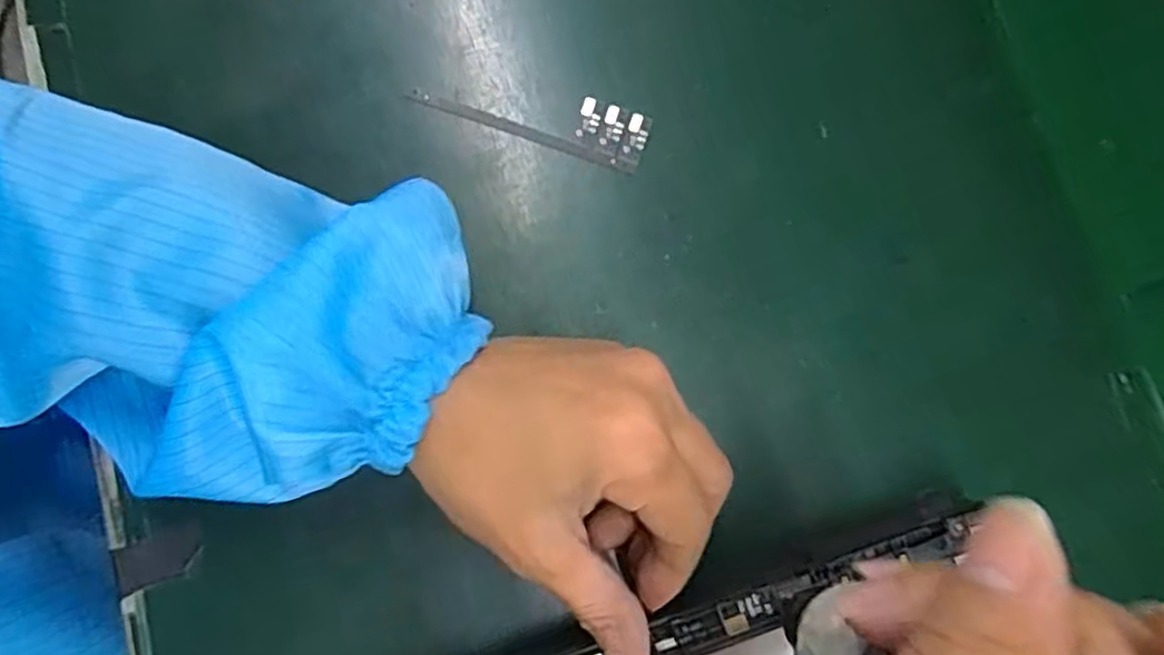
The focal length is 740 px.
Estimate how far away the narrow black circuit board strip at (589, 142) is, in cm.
30.1
